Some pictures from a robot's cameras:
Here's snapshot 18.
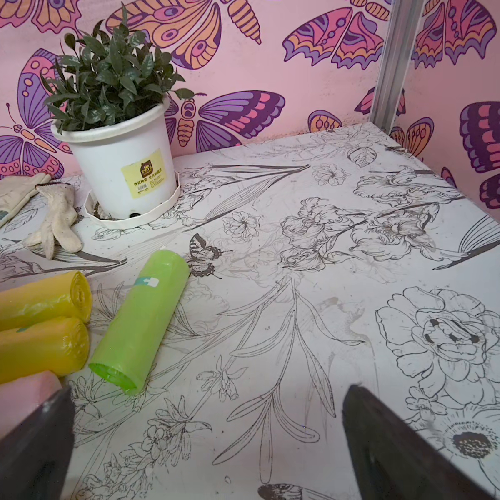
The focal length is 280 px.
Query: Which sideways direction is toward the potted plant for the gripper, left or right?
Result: Left.
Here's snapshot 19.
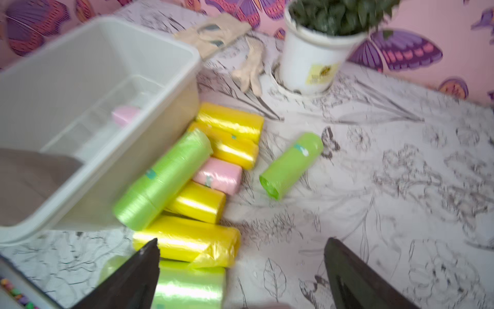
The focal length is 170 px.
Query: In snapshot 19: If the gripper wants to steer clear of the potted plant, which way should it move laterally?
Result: Left.
